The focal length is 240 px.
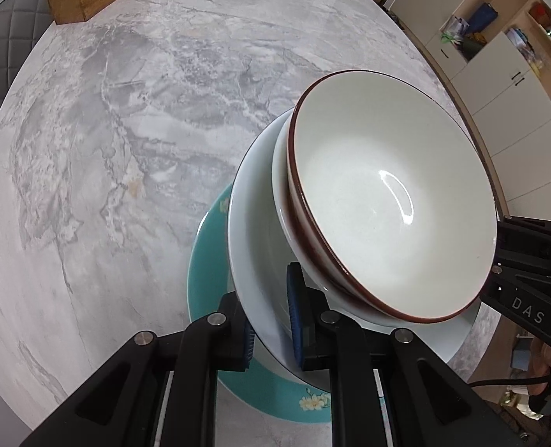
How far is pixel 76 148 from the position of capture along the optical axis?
0.557 feet

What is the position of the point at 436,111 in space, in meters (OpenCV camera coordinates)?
(0.090, -0.061, 0.102)

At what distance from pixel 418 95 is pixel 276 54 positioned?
216mm

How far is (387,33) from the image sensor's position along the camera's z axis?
0.337 m

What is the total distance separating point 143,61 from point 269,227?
0.274m

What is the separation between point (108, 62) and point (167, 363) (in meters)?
0.331

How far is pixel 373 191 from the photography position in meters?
0.127

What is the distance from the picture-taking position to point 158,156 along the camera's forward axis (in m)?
0.188

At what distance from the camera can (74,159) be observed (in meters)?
0.167

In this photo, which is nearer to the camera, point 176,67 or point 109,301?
point 109,301

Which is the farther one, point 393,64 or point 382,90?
point 393,64

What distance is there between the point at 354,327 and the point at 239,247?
4.9 cm

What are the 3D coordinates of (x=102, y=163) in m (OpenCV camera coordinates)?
(-0.158, -0.052, 0.174)

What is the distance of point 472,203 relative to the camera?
0.332 feet

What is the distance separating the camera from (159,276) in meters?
0.167

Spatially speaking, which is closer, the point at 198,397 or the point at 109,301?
the point at 198,397

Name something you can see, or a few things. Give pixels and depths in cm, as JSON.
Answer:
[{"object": "pale white plate", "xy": [256, 241], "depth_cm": 8.9}, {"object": "teal flowered plate", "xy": [206, 264], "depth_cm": 13.5}, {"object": "top bowl", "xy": [389, 210], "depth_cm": 12.8}]

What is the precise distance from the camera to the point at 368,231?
12.5 centimetres
